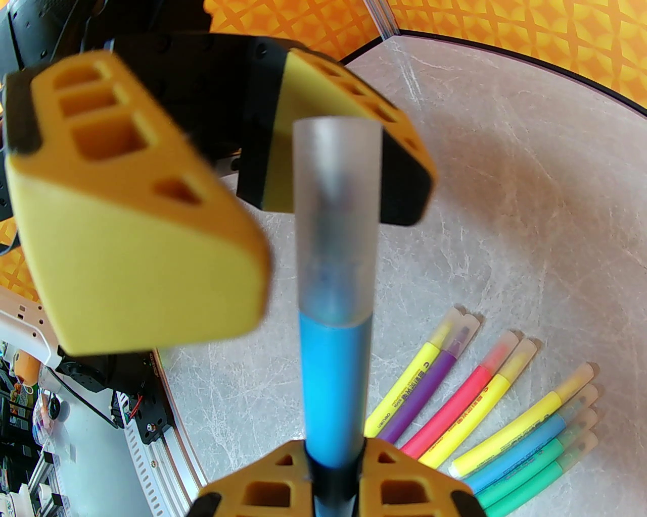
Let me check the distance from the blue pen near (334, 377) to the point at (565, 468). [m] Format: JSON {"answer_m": 0.241}
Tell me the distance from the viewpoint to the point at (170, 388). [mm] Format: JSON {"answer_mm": 382}
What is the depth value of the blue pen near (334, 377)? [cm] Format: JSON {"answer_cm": 6.2}
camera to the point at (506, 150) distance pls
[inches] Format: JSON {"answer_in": 12.7}
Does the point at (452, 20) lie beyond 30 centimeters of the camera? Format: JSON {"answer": true}
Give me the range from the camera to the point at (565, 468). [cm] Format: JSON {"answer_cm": 17.0}
